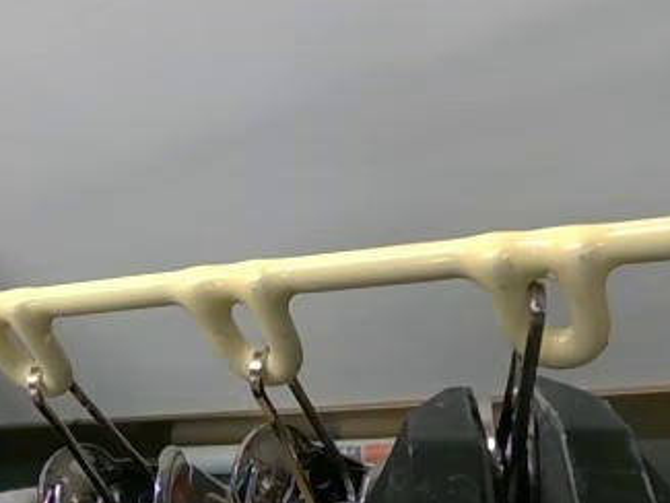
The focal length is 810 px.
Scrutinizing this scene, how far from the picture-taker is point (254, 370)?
0.127 m

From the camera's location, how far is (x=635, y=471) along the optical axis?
7.2cm

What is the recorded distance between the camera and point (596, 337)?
0.327 feet

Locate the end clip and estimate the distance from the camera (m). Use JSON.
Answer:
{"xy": [524, 376], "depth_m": 0.091}

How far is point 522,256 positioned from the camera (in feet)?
0.313

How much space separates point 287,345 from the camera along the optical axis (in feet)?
0.401

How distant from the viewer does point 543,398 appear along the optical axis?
0.087 metres

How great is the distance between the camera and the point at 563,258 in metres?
0.094
